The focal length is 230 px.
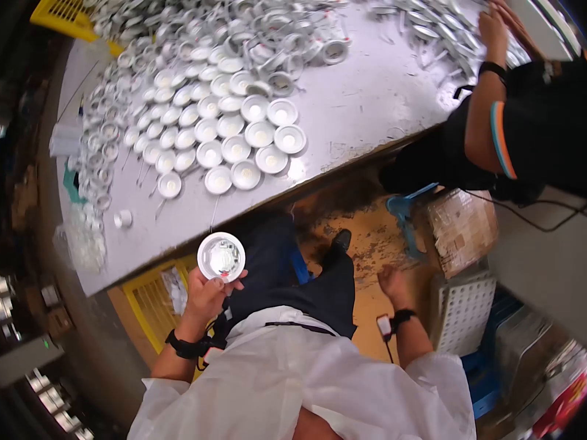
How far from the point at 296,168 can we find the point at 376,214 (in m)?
0.86

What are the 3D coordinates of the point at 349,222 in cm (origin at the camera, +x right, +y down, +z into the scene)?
(31.8, 1.7, 125.6)

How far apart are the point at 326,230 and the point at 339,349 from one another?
99.0cm

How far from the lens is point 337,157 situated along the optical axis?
50.4 centimetres

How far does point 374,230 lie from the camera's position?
124.0 cm

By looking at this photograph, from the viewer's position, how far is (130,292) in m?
1.18

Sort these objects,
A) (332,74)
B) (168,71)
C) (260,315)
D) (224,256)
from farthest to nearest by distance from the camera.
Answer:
(168,71), (332,74), (260,315), (224,256)

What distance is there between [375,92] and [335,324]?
0.59 meters

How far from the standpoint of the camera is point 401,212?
101.1 cm

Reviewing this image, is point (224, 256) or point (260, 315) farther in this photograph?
point (260, 315)

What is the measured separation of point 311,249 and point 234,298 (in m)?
0.85

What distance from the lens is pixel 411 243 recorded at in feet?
3.37

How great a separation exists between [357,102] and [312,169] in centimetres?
20.7

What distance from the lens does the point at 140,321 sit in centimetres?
115.7

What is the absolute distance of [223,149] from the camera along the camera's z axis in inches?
20.65

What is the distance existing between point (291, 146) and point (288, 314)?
14.44 inches

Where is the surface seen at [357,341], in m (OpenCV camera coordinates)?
(0.456, 0.864, 1.389)

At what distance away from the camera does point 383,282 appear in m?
0.57

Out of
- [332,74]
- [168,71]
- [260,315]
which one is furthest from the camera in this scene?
[168,71]

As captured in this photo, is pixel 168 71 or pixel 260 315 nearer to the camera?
pixel 260 315

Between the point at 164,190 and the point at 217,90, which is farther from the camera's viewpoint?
the point at 164,190

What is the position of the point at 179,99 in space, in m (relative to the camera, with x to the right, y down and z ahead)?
(-0.342, -0.364, 0.545)

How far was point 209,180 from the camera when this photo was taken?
0.54m
